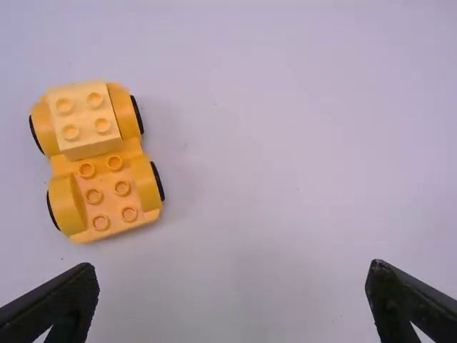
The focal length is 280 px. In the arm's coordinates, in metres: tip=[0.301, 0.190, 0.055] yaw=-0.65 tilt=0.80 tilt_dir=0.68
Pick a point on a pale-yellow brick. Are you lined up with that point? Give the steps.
Pale-yellow brick: pixel (84, 118)
Going straight down, the gripper lands at: (197, 273)
Error right in the picture ≈ -0.069 m
Error up in the picture ≈ 0.081 m
Picture right, in the arm's axes = (cos(yaw), sin(yaw)) = (cos(-0.65), sin(-0.65)) = (0.796, -0.605)
Picture up, in the arm's axes = (-sin(yaw), cos(yaw)) = (0.605, 0.796)
Move = error right × picture right + error up × picture up = -0.069 × (0.796, -0.605) + 0.081 × (0.605, 0.796) = (-0.006, 0.106) m
New position = tip + move = (0.301, 0.190) + (-0.006, 0.106) = (0.295, 0.296) m
Length of the move = √((-0.006)² + 0.106²) = 0.106 m
Lined up (within 0.02 m)? 0.106 ≥ 0.02, so no
